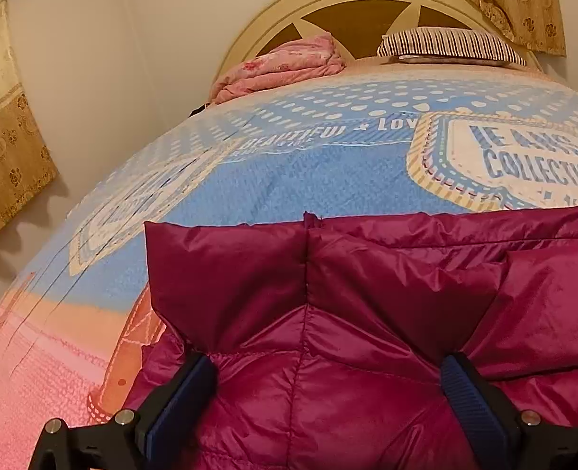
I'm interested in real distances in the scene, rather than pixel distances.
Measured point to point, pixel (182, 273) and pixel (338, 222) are 0.065m apart.
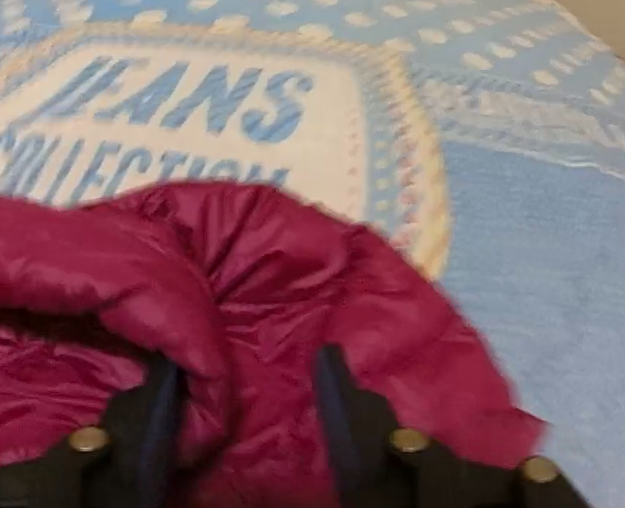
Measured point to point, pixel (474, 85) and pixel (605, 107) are 0.164m apart.
